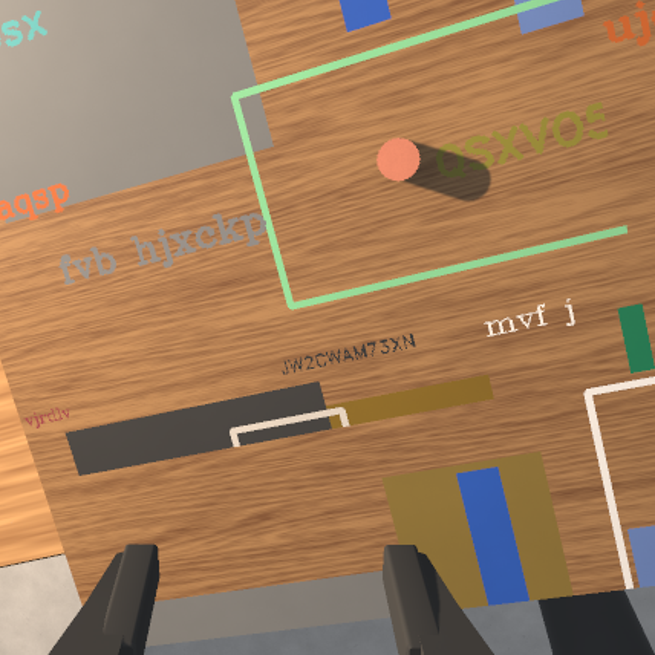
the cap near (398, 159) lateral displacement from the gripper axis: right 2.5 in
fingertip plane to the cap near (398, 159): 9.1 in
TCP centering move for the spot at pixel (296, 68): right 0.5 in and up 3.5 in
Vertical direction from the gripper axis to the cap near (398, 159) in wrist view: up
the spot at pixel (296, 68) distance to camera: 14.8 in
